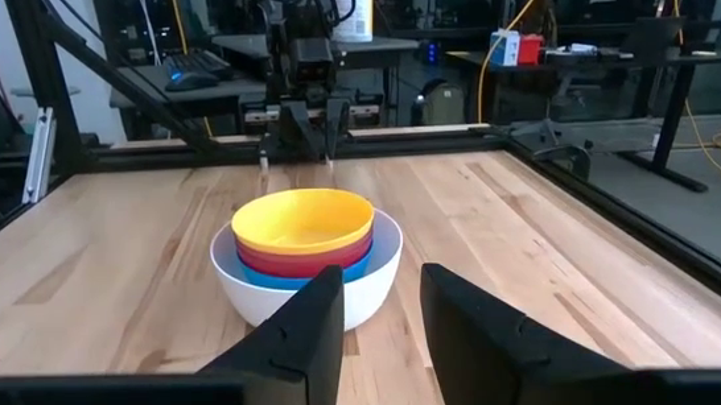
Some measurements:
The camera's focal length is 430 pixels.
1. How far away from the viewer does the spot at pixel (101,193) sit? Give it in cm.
60.3 centimeters.
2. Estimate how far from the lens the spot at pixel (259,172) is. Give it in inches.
26.7 inches.
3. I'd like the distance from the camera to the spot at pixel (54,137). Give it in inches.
24.9 inches.
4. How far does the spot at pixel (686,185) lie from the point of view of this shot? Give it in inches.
126.8 inches.
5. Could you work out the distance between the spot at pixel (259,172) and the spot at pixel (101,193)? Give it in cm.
23.0 centimeters.
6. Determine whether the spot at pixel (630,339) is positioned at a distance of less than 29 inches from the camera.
Yes.
